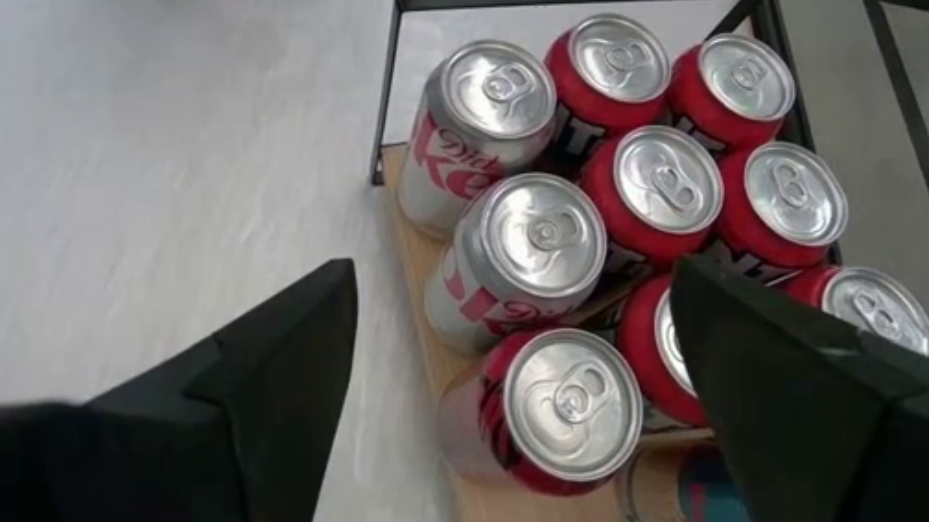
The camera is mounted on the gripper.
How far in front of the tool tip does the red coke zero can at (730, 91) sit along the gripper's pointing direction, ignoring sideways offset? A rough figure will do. Around 21 centimeters
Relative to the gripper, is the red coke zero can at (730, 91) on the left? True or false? False
